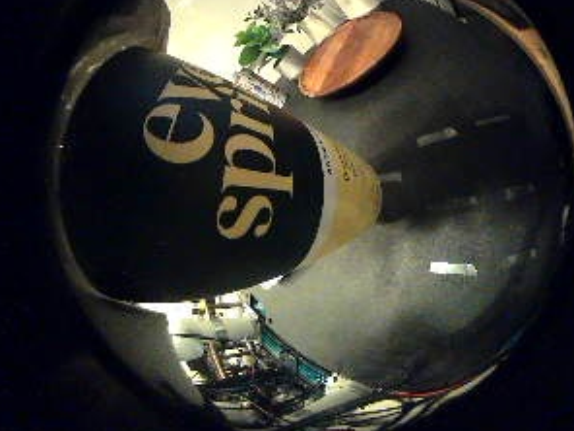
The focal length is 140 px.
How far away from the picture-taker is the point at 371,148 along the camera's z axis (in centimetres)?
15.8

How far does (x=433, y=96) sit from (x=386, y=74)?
96 mm

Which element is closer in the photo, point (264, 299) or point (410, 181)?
point (410, 181)

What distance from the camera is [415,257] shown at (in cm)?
11.6

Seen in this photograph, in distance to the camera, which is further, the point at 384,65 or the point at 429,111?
the point at 384,65

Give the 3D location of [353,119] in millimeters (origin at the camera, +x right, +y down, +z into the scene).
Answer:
(104, -148, 179)

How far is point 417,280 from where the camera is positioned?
112 mm

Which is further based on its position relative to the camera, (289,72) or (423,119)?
(289,72)

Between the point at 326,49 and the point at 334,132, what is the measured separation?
0.248m

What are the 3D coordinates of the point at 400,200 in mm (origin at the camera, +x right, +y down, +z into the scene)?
(124, -9, 131)

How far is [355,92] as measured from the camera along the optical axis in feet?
0.565

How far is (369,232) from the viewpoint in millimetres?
162

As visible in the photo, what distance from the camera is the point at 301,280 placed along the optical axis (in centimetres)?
25.2

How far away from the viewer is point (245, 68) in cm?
28.4

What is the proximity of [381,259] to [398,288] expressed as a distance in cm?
4.0

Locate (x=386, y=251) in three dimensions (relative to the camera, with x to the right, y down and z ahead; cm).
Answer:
(10.9, 4.7, 14.3)

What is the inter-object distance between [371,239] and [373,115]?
17.5 cm

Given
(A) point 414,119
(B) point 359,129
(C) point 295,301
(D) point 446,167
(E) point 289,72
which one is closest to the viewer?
(D) point 446,167

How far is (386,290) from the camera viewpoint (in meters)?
0.139

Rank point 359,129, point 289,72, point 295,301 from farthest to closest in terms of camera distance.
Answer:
1. point 289,72
2. point 295,301
3. point 359,129

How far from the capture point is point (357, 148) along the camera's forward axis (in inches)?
6.90

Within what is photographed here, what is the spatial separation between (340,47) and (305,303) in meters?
0.510

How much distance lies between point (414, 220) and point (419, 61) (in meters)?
0.240
